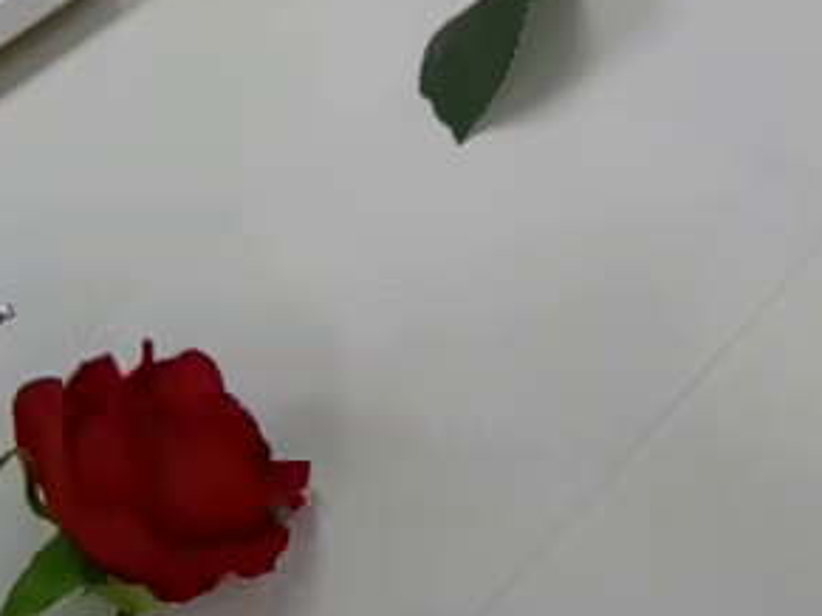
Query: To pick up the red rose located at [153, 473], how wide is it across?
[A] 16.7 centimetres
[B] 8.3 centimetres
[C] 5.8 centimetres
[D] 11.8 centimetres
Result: B
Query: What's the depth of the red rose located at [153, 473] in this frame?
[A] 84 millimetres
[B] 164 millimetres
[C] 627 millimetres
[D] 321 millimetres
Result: D
